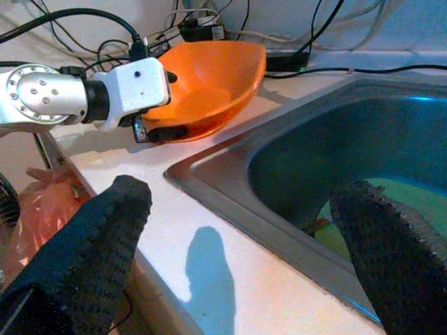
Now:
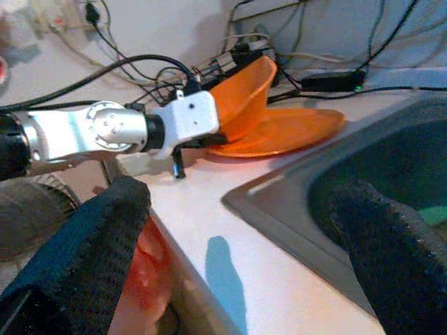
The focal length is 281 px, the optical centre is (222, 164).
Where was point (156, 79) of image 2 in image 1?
[97, 53]
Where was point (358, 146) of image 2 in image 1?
[299, 121]
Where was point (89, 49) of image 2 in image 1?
[13, 11]
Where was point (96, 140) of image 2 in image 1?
[22, 110]
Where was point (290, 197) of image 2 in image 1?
[232, 169]
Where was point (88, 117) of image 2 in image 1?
[10, 82]
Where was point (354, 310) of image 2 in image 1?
[285, 268]
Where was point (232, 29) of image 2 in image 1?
[180, 2]
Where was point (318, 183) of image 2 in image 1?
[261, 156]
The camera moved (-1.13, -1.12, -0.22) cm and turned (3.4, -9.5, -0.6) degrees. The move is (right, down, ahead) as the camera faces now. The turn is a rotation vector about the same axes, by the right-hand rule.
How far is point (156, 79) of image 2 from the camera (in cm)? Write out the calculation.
Same point in image 1: (97, 53)
Lens distortion: small
With the camera's turn undone = (97, 53) rotated by (-3.4, 9.5, 0.6) degrees = (152, 76)
Parallax in x = 152 - 156 = -4 px, too small to triangulate
Estimated depth ≈ 87.0 cm
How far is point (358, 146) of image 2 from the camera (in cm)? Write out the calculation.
Same point in image 1: (299, 121)
Lens distortion: small
With the camera's turn undone = (299, 121) rotated by (-3.4, 9.5, 0.6) degrees = (352, 137)
Parallax in y = 137 - 146 = -9 px, too small to triangulate
Estimated depth ≈ 37.1 cm
